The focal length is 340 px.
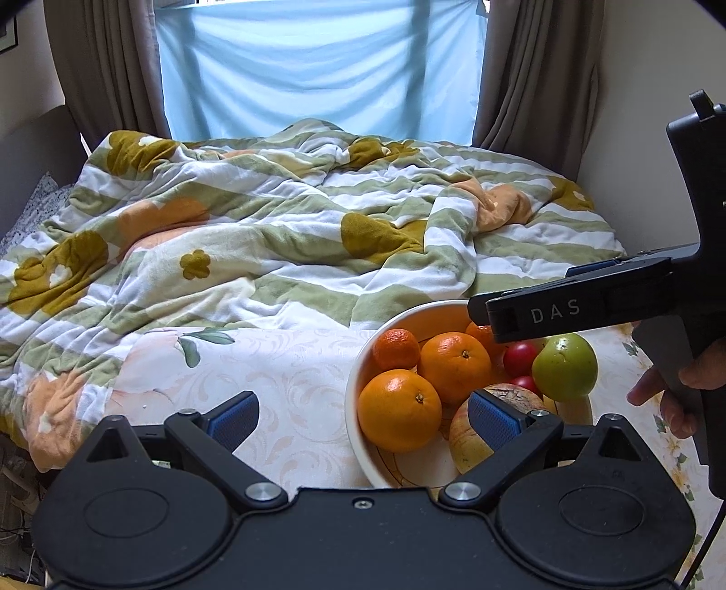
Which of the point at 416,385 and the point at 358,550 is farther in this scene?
the point at 416,385

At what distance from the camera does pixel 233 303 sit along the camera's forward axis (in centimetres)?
56.7

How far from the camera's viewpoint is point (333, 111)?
116.8 cm

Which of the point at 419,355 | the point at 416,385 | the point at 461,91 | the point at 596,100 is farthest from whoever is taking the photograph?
the point at 461,91

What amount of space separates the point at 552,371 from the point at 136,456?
0.800ft

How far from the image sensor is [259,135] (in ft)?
3.998

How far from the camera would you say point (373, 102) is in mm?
1147

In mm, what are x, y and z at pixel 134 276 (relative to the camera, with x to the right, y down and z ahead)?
(-463, -82, 570)

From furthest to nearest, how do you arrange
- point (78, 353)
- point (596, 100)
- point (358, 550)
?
point (596, 100) > point (78, 353) > point (358, 550)

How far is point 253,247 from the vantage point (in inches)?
24.38

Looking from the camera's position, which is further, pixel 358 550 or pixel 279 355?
pixel 279 355

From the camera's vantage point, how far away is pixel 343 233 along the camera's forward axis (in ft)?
2.070

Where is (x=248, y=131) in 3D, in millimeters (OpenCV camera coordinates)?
(-478, -773, 1204)

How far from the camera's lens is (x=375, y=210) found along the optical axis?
0.767 metres

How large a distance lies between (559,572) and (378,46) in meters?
1.410

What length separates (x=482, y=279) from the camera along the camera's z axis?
2.066 feet

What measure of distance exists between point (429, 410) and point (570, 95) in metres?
1.339

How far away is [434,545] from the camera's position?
0.155 ft

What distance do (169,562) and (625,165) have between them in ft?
4.161

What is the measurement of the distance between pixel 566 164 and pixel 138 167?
1.475 metres

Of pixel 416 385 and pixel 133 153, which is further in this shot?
pixel 133 153

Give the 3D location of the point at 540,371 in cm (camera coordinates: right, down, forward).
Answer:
(13.0, 4.0, 22.2)

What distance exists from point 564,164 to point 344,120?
90.4 centimetres
